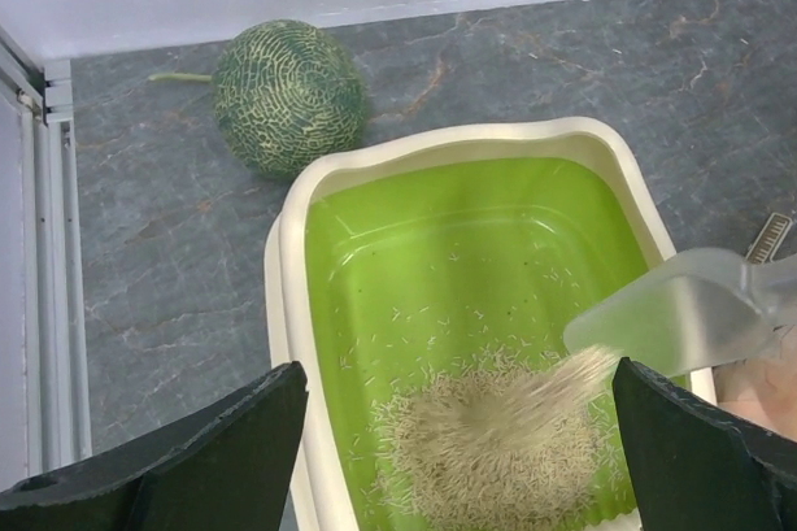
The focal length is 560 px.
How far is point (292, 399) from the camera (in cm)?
13.6
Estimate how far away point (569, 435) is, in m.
0.444
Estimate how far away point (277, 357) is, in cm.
36.4
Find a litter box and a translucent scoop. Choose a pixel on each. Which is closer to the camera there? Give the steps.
Litter box: at (456, 233), depth ≈ 49.5 cm
Translucent scoop: at (689, 320), depth ≈ 26.9 cm
Compare the depths: 26.9 < 49.5
Answer: translucent scoop
